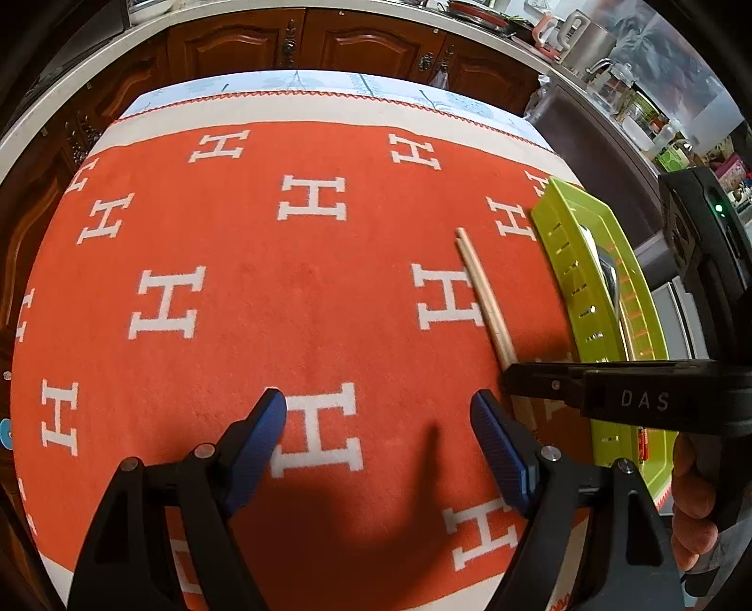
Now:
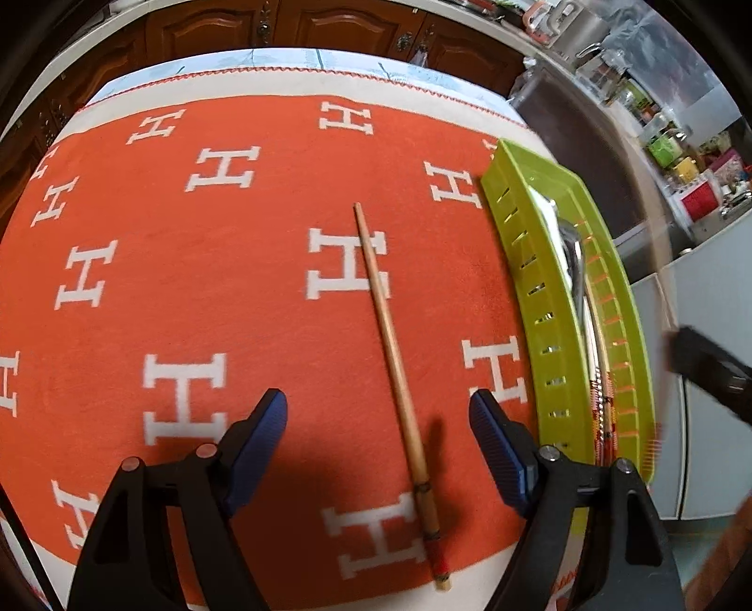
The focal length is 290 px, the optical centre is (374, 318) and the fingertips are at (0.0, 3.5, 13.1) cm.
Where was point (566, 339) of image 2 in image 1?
[611, 355]
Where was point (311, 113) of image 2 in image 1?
[381, 146]
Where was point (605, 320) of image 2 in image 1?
[634, 332]
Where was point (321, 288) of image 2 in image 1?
[430, 319]
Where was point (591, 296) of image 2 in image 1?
[624, 312]
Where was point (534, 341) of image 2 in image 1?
[585, 358]
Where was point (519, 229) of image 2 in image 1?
[571, 260]
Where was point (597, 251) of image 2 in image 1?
[626, 273]
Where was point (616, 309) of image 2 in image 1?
[644, 323]
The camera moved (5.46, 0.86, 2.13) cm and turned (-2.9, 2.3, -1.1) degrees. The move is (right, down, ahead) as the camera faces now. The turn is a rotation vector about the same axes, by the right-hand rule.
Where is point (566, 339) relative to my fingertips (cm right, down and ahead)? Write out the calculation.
In image 1: (611, 355)
Lens distortion: too large to triangulate
Depth: about 14.3 cm
Right of the camera: about 11.3 cm
Down from the camera: about 1.2 cm
Offset = (right, down, depth) - fingertips = (11.3, 1.2, 14.3) - (0.0, 3.5, 13.1) = (11.3, -2.3, 1.2) cm
If I closed now, would that point be between the fingertips? no
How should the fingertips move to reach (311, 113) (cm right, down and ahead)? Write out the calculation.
In image 1: (381, 146)
Lens distortion: too large to triangulate
Depth: about 19.8 cm
Right of the camera: about -5.4 cm
Down from the camera: about -17.5 cm
Offset = (right, down, depth) - fingertips = (-5.4, -17.5, 19.8) - (0.0, 3.5, 13.1) = (-5.4, -21.0, 6.7) cm
If I closed now, would that point be between the fingertips? no
